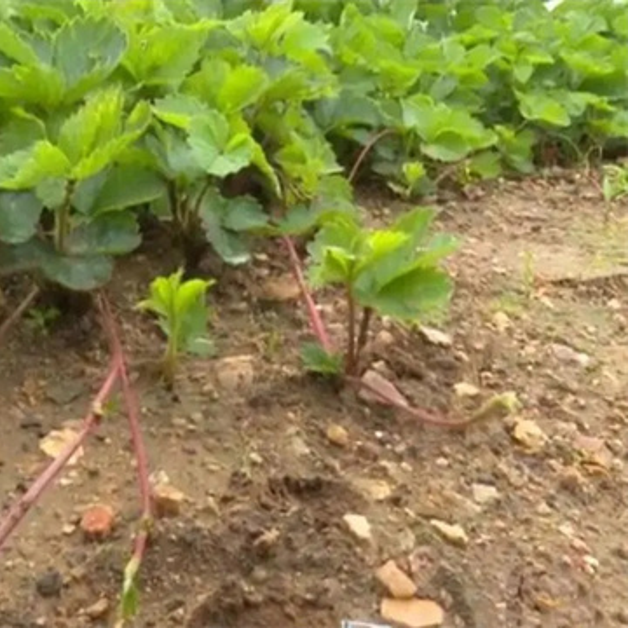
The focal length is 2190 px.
1. What's the as-the-crow-flies distance from the plant stem at pixel (136, 436) to the small green sprout at pixel (379, 278), in inches? Leave out the unit.
6.7
